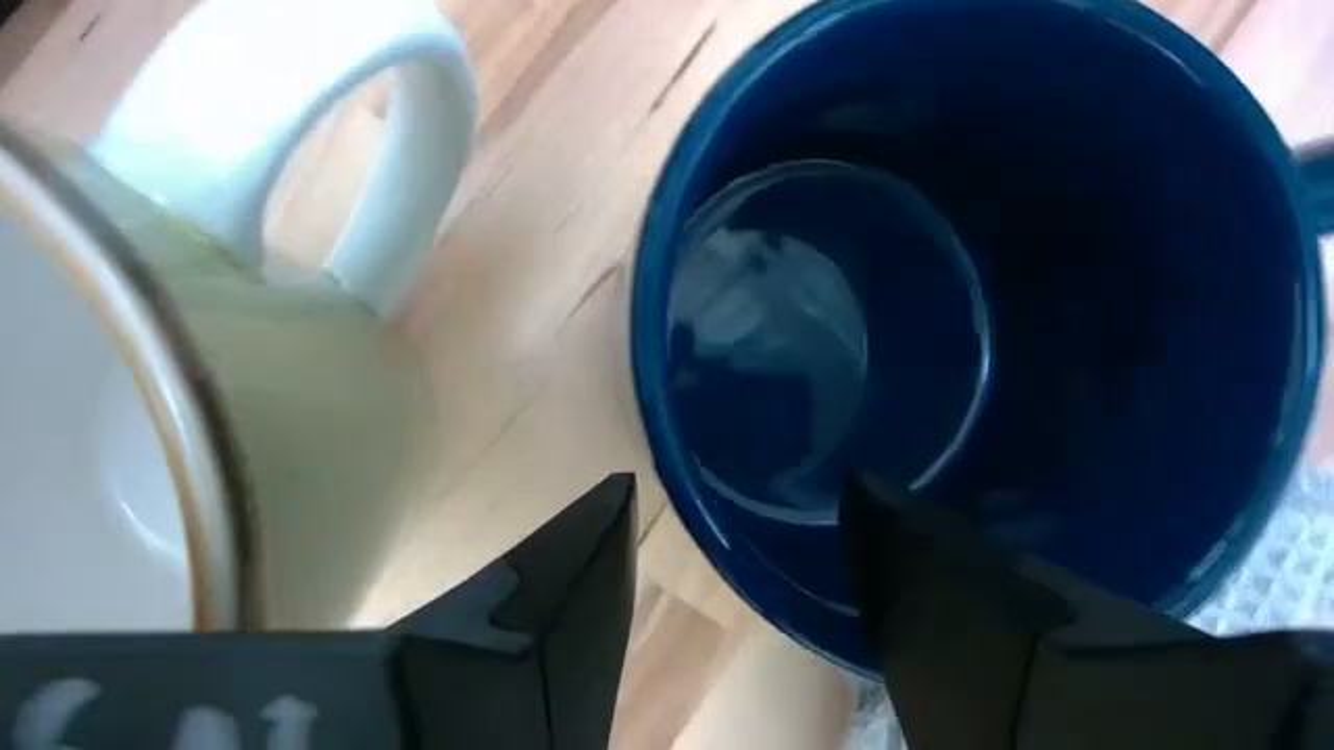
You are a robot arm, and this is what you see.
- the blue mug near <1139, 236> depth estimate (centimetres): 12.0
